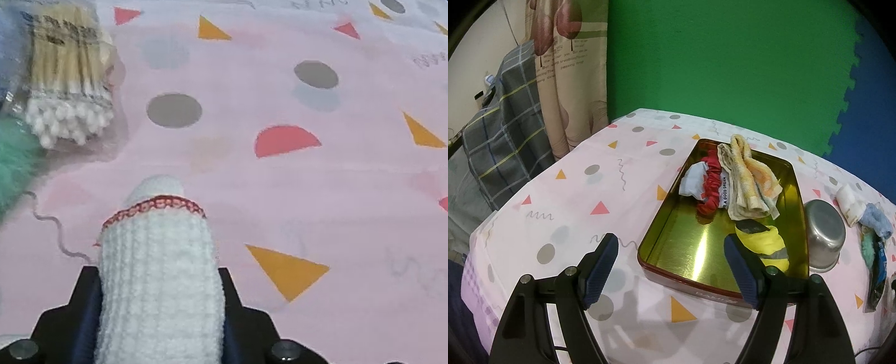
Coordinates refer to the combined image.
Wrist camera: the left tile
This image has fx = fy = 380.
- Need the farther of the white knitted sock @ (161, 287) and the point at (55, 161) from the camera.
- It's the point at (55, 161).
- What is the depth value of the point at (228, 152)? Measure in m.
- I'd estimate 0.196 meters.
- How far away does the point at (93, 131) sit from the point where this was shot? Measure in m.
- About 0.178 meters.
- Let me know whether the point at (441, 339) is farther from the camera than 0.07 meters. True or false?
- True.
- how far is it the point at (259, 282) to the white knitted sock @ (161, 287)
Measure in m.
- ~0.067 meters
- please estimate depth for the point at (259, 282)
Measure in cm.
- About 15.2 centimeters.
